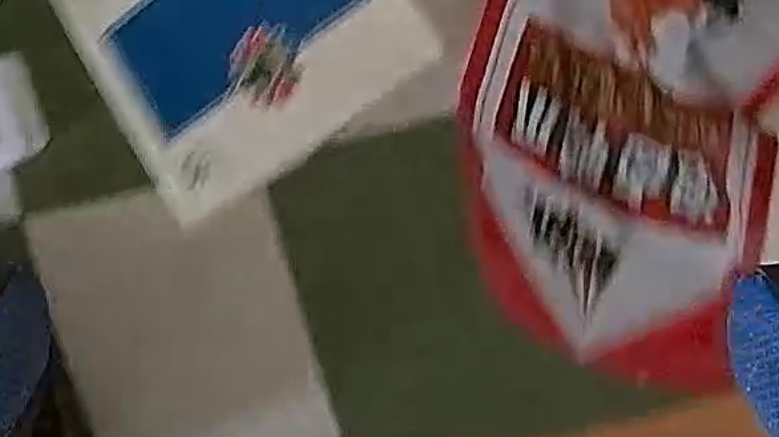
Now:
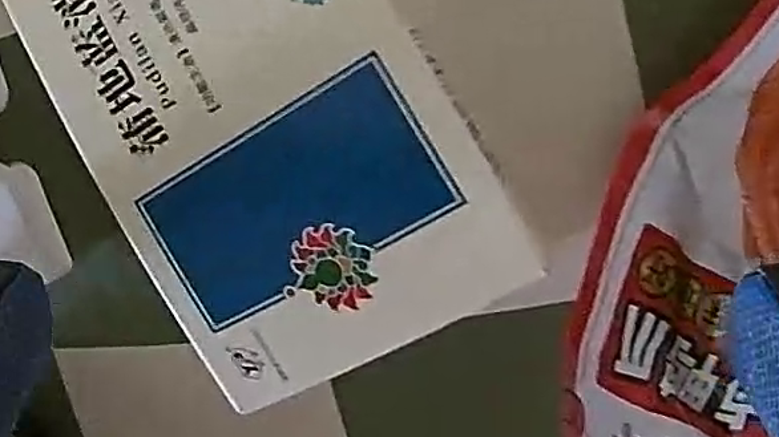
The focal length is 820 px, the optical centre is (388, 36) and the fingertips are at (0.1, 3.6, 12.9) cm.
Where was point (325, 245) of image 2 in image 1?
[258, 46]
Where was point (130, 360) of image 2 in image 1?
[94, 222]
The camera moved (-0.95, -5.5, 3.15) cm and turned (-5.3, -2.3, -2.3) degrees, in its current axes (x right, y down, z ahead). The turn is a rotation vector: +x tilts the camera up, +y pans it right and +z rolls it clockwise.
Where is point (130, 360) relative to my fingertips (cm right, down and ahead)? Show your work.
Same point in image 1: (94, 222)
Lens distortion: too large to triangulate
Depth ≈ 18.3 cm
Right of the camera ≈ -6.3 cm
Down from the camera ≈ 8.0 cm
Offset = (right, down, depth) - fingertips = (-6.3, 8.0, 18.3) - (0.1, 3.6, 12.9) = (-6.4, 4.4, 5.4) cm
Would closing now pinch that exact spot? no
